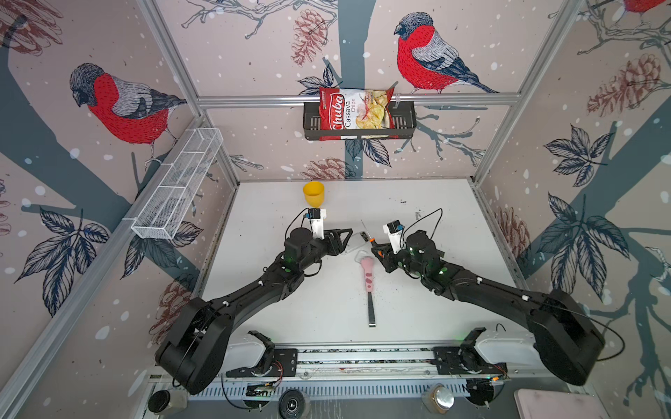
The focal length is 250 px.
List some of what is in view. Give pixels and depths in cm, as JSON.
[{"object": "white wire mesh shelf", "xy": [196, 147], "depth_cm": 91.9}]
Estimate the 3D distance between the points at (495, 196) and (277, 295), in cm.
102.8
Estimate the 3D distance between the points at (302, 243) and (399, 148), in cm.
73.0
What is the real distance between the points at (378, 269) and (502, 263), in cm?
47.1
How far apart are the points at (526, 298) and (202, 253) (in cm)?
105.0
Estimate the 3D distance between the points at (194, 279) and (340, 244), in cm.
61.9
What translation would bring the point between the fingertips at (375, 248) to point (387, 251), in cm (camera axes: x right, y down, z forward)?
2.5, -0.5, -8.3
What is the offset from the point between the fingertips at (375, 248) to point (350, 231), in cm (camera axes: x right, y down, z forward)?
-8.5, -6.2, -6.0
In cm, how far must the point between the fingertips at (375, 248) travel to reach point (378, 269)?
14.2
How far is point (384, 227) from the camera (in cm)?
76.1
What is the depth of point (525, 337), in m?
0.520
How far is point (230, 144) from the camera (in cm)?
111.6
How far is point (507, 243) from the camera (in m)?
1.057
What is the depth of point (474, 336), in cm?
67.0
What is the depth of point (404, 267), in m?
0.720
